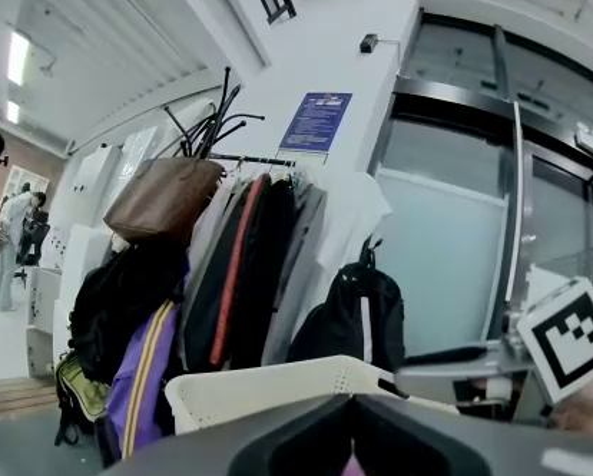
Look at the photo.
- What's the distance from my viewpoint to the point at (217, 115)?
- about 82.8 cm
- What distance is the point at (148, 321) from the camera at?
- about 57.7 cm
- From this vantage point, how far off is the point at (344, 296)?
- about 56.4 cm
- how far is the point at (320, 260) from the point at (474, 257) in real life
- about 95.9 cm
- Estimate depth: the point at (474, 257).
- about 97.0 cm
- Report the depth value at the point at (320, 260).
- about 72.0 cm
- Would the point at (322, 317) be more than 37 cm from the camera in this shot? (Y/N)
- Y
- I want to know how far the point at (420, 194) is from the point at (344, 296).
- about 100.7 cm
